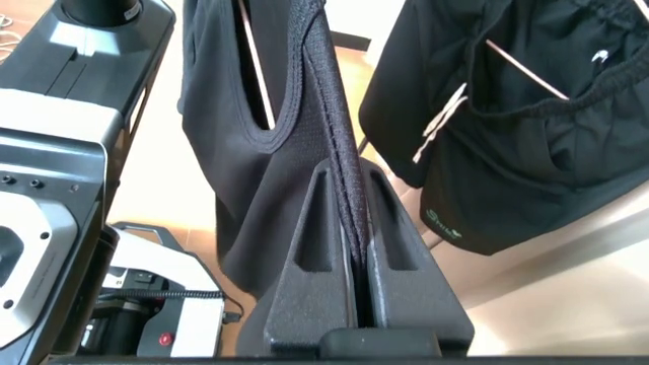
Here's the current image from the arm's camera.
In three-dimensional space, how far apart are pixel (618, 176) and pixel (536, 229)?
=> They're about 0.138 meters apart.
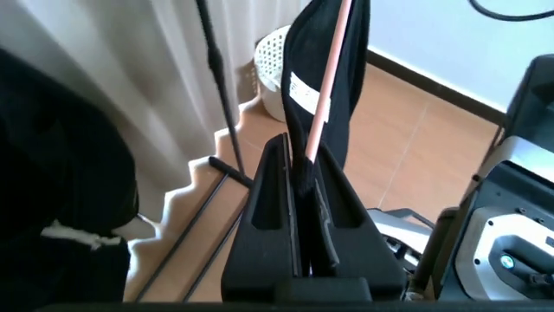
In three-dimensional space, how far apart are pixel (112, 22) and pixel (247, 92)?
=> They're about 0.950 meters apart.
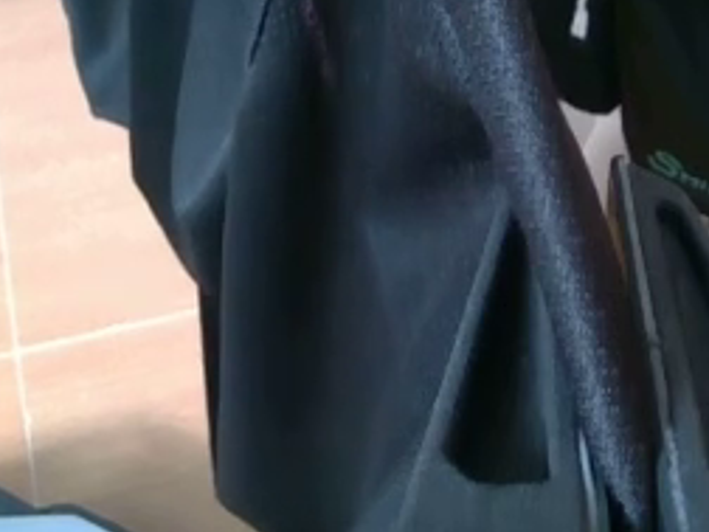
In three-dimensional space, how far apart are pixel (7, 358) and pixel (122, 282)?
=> They're about 0.174 meters apart.
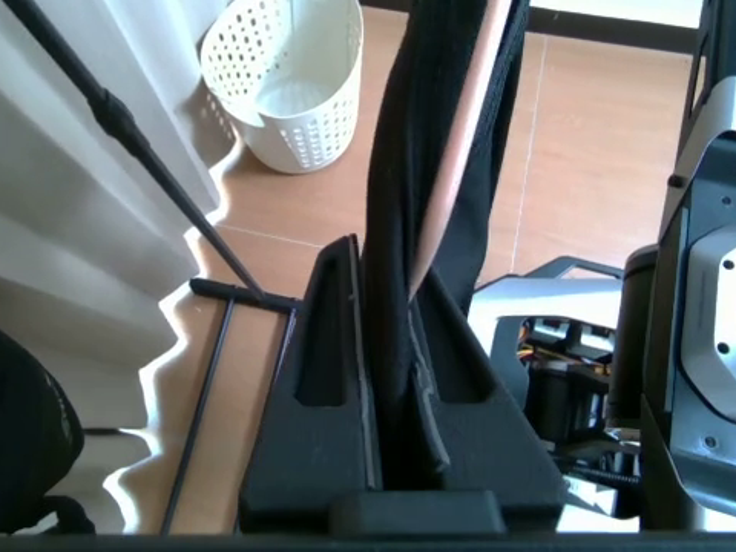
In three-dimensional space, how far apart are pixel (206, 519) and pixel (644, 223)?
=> They're about 1.342 meters apart.
